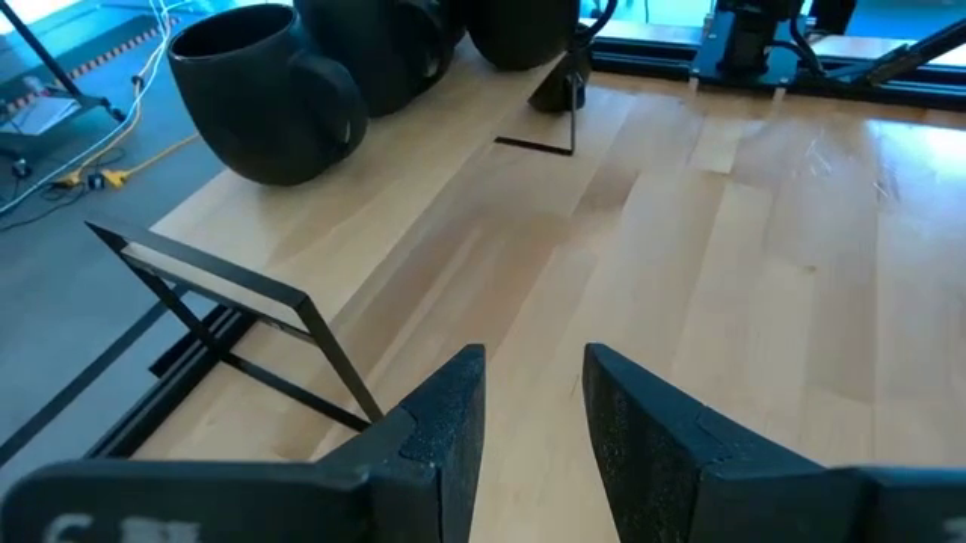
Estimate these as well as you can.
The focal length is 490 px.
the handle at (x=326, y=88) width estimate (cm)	3
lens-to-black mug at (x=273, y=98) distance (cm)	31
